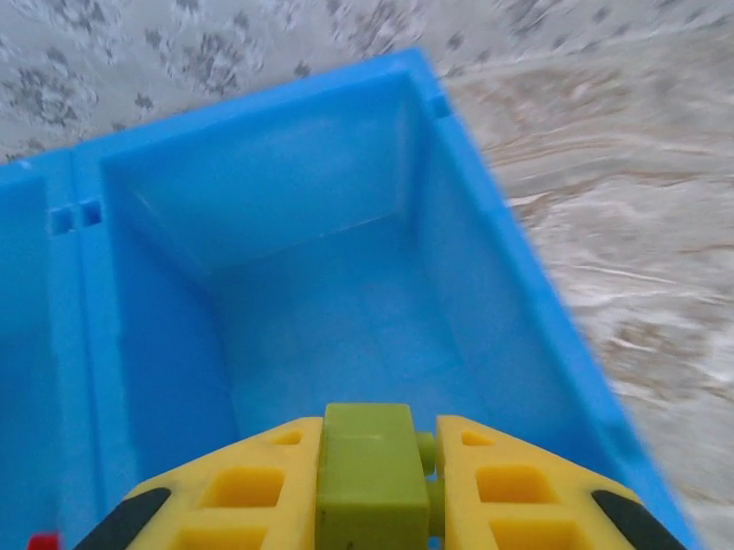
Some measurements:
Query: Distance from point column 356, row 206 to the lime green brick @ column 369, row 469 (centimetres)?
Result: 20.2 cm
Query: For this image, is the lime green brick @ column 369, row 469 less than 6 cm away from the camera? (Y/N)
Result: N
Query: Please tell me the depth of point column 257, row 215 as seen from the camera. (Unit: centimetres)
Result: 24.1 cm
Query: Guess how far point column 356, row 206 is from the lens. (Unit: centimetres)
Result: 26.5 cm
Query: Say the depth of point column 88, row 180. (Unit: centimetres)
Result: 17.3 cm
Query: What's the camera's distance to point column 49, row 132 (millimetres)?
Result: 325 mm
